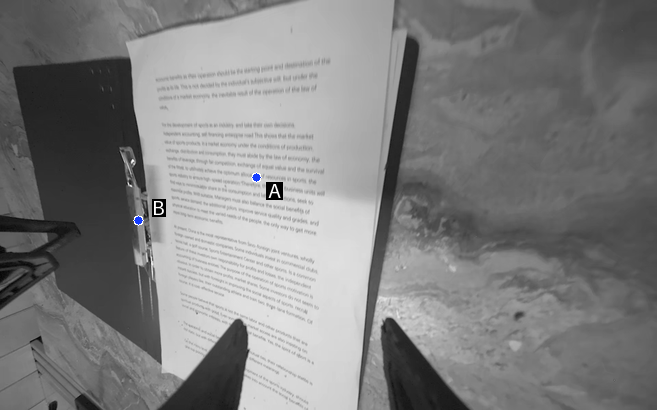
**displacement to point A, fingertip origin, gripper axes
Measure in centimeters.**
3.9 to the left; 2.8 up; 9.2 forward

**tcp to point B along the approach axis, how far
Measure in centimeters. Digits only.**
13.9

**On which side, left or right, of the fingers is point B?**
left

